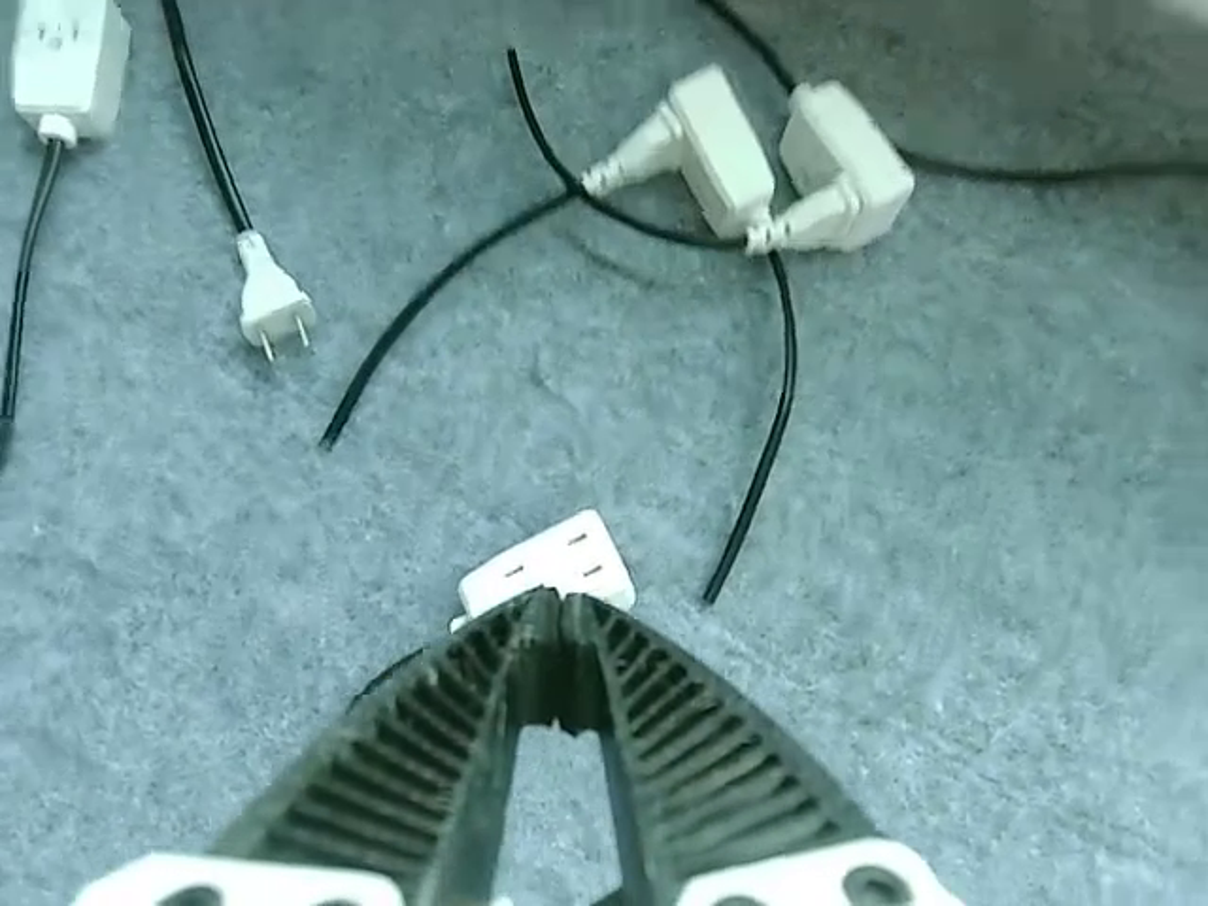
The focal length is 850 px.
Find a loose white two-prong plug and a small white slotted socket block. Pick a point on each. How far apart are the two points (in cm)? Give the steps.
Loose white two-prong plug: pixel (270, 302), depth ≈ 28.8 cm
Small white slotted socket block: pixel (548, 553), depth ≈ 26.0 cm
Difference in the image plane ≈ 12.6 cm
Depth difference = 28.8 - 26.0 = 2.8 cm
Straight-line distance = √(difference in the image plane² + depth difference²) = √(12.6² + 2.8²) = 12.9 cm
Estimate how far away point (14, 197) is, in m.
0.302
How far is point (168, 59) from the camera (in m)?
0.316
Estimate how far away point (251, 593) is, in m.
0.277
